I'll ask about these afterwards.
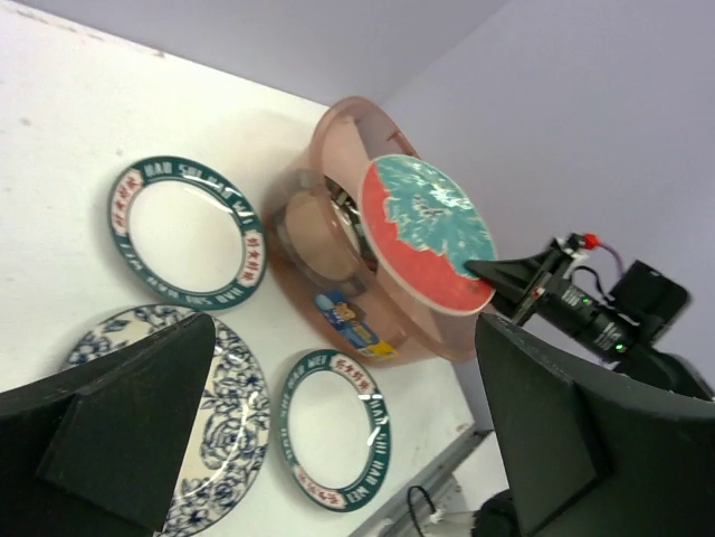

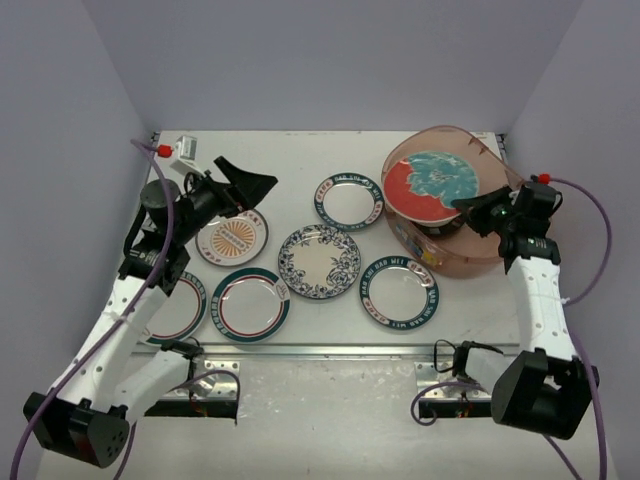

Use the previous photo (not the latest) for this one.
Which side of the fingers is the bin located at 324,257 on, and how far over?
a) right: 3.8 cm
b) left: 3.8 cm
b)
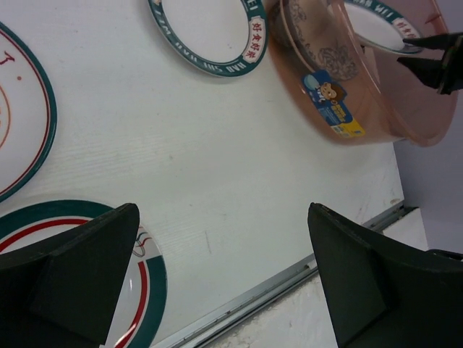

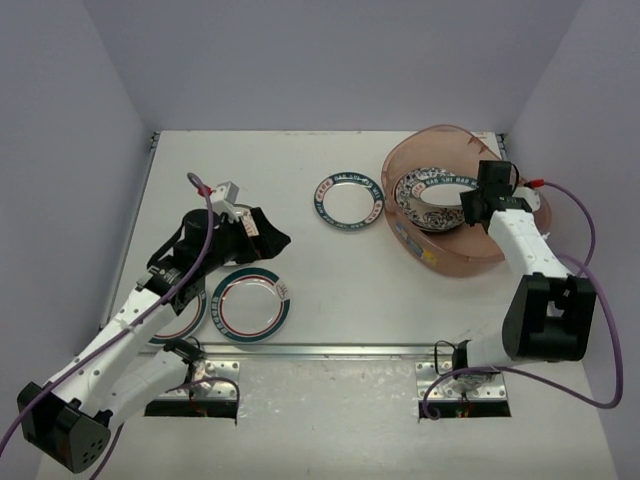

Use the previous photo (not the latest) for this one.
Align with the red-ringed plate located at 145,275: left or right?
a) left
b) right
a)
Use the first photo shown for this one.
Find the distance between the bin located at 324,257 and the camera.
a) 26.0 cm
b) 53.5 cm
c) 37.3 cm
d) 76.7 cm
b)
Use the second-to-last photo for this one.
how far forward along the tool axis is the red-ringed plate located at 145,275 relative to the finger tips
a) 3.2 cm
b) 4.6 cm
a)
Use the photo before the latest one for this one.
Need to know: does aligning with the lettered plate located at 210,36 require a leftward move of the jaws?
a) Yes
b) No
a)
